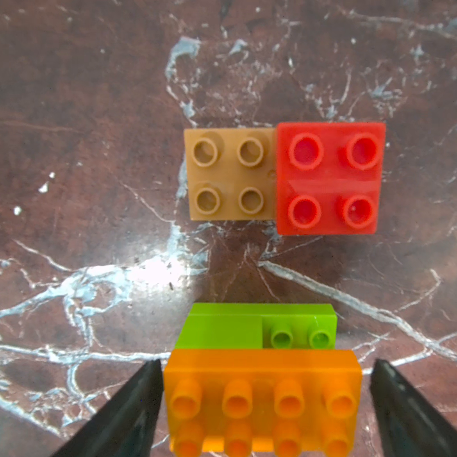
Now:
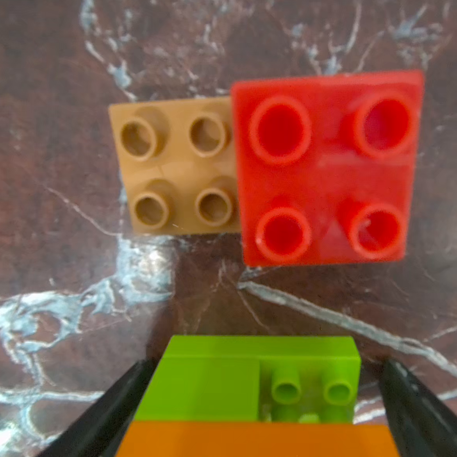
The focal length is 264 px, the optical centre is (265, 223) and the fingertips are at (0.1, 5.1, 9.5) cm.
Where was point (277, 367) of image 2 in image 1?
[275, 322]
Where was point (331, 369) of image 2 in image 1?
[315, 323]
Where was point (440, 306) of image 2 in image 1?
[405, 283]
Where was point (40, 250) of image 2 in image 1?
[109, 231]
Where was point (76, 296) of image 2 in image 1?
[131, 269]
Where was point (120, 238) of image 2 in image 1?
[172, 224]
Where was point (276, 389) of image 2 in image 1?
[274, 338]
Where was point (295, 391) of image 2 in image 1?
[288, 339]
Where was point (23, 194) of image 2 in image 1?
[103, 188]
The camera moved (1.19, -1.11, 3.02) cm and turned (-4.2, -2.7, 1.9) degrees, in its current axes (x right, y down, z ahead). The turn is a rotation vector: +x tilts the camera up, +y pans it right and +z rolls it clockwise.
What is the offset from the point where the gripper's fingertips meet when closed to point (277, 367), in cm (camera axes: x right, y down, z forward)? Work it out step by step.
Match in image 1: (275, 322)
Lens distortion: small
Without the rotation = (275, 322) rotated by (4.2, 2.7, -1.9) degrees = (290, 300)
Shift in y = 300 - 367 = -67 px
Pixels from centre = 300 - 223 = 77 px
Depth = (focal length * move down - pixels from centre * move ahead) / shift = (264 * (-1.11) - 77 * 3.02) / (-67) = (-293.04 - 232.54) / (-67) = -525.58 / (-67) = 7.8 cm
Right of the camera ≈ 0.4 cm
Down from the camera ≈ 4.0 cm
From the fingertips = (right, down, depth) - fingertips = (0.4, 4.0, 7.8) - (0.1, 5.1, 9.5) = (0.3, -1.1, -1.7) cm
Between the fingers? maybe
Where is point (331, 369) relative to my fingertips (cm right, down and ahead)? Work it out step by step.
Match in image 1: (315, 323)
Lens distortion: small
Without the rotation = (315, 323) rotated by (4.2, 2.7, -1.9) degrees = (330, 300)
Shift in y = 300 - 369 = -69 px
Pixels from centre = 300 - 223 = 77 px
Depth = (focal length * move down - pixels from centre * move ahead) / shift = (264 * (-1.11) - 77 * 3.02) / (-69) = (-293.04 - 232.54) / (-69) = -525.58 / (-69) = 7.6 cm
Right of the camera ≈ 1.9 cm
Down from the camera ≈ 4.0 cm
From the fingertips = (right, down, depth) - fingertips = (1.9, 4.0, 7.6) - (0.1, 5.1, 9.5) = (1.8, -1.1, -1.9) cm
Between the fingers? no
